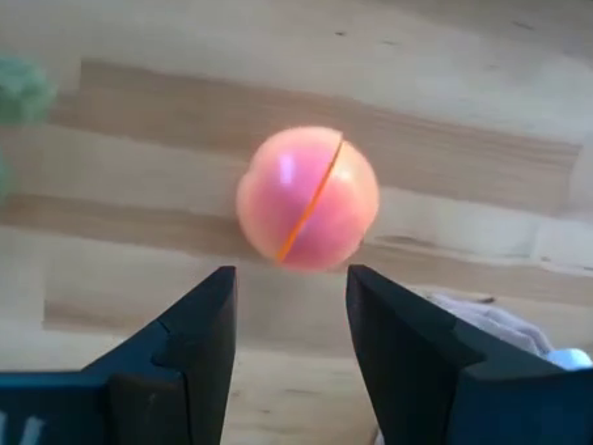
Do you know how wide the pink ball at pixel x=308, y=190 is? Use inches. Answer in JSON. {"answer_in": 1.9}
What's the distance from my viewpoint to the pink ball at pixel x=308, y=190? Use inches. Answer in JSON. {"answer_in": 5.6}
